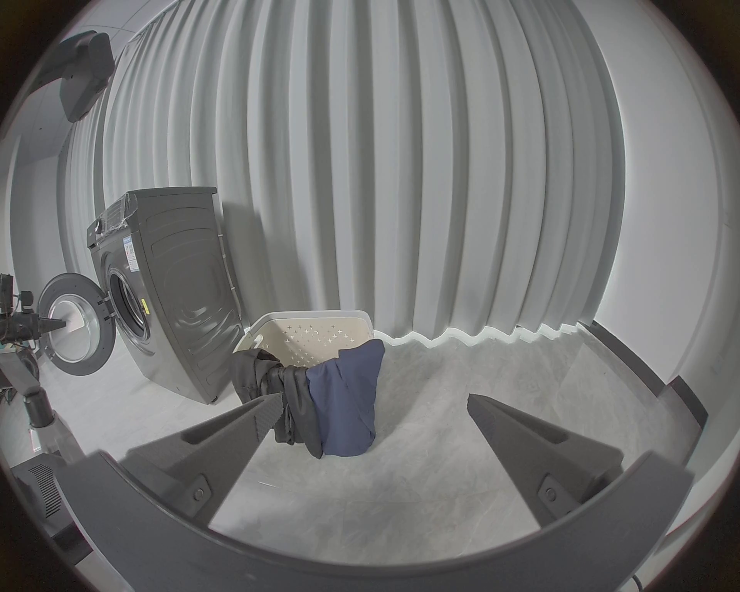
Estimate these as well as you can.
What distance is point (324, 272) from the camera at?
Answer:
~0.941 metres.
Camera-to-basket at (309, 331) range?
Answer:
~0.698 metres.
Q: distance between the basket at (309, 331) and point (317, 303)?
Answer:
~0.325 metres.
